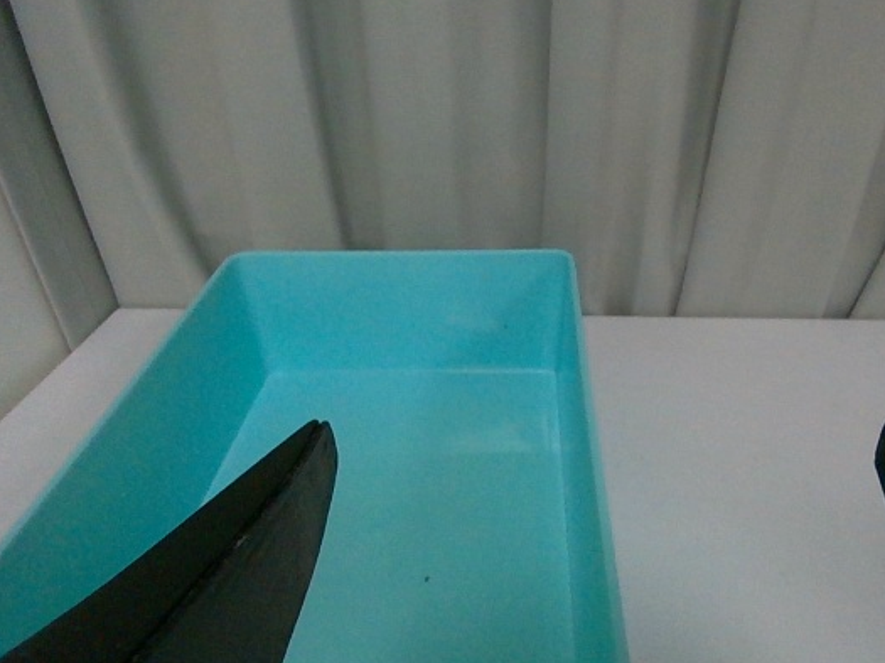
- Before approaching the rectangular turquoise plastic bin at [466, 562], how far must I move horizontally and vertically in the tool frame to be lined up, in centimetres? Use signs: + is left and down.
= 4.8, 25.4
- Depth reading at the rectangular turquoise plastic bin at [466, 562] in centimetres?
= 37.7
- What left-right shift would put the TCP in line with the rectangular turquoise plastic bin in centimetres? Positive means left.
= 4.8
